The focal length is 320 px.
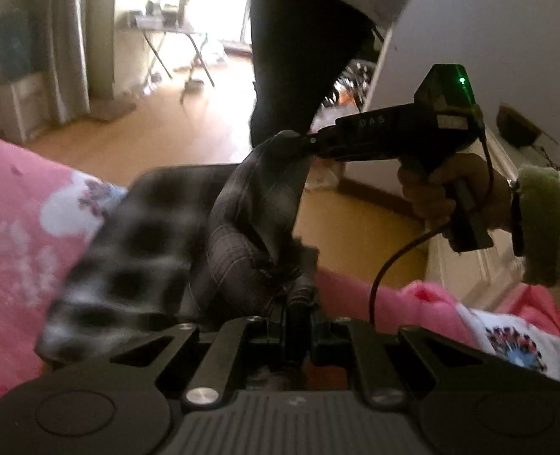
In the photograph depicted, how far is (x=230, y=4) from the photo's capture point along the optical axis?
2392 millimetres

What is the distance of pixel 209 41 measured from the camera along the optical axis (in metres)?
2.31

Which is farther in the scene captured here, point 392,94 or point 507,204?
point 392,94

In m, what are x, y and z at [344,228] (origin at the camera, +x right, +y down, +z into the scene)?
(0.253, 0.005, 1.228)

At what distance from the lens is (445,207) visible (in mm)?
246

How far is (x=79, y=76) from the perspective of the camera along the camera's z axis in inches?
52.78

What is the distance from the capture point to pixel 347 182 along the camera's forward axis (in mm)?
1360

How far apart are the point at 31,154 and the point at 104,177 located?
2.690 ft

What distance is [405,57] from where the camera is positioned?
3.091 feet

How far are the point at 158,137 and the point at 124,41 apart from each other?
2.623ft

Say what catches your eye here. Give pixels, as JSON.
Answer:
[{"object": "pink floral bed", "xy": [3, 221]}, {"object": "dark plaid garment", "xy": [247, 217]}]

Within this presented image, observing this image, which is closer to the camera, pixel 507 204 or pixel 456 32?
pixel 507 204

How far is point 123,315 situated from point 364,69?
147.6 cm

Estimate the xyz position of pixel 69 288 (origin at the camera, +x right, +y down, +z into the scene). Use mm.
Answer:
(-196, 55, 241)

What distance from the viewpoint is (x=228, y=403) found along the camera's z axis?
0.06m

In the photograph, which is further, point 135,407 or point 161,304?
point 161,304

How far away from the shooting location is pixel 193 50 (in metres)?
2.31

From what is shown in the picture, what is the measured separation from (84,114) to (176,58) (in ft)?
3.13
